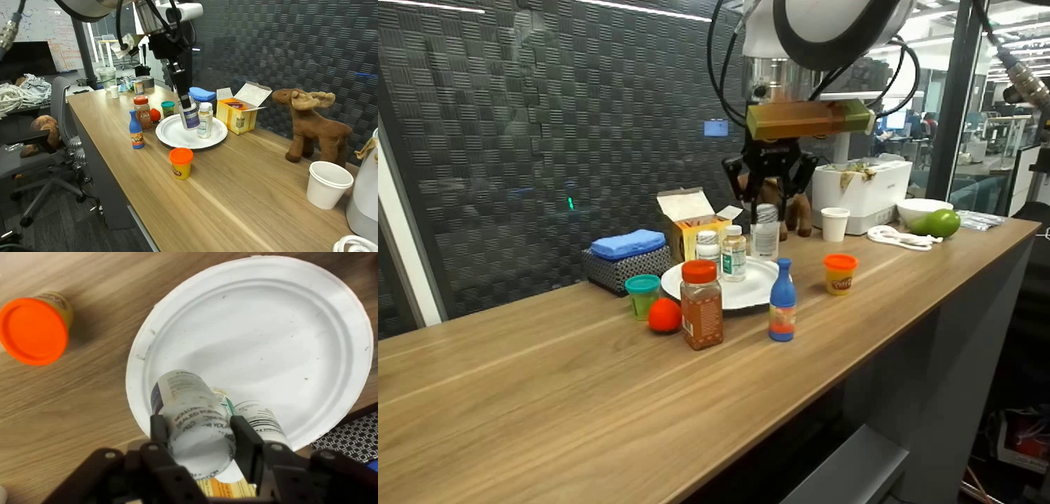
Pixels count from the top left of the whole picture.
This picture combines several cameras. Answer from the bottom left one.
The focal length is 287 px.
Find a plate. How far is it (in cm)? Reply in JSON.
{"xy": [258, 342], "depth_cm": 26.5}
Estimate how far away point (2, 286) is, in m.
0.247
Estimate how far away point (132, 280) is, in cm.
24.1
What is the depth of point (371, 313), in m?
0.250
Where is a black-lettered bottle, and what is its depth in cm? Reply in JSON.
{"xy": [261, 422], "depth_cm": 26.8}
